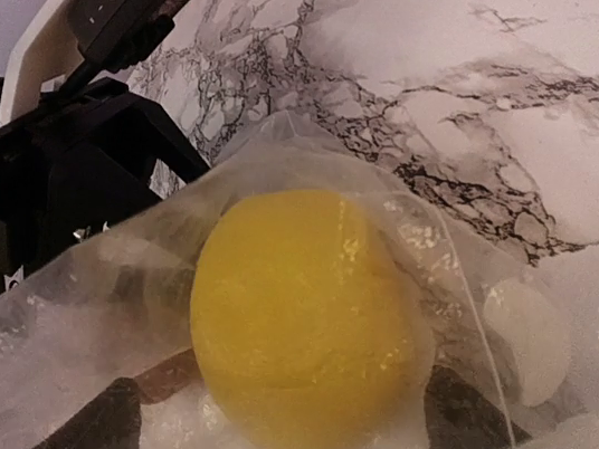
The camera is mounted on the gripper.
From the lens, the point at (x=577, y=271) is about 0.093 m away.
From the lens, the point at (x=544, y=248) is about 0.102 m away.
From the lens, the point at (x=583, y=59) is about 0.104 m away.
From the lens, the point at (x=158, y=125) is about 0.150 m away.
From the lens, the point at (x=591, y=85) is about 0.101 m away.
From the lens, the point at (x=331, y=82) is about 0.187 m away.
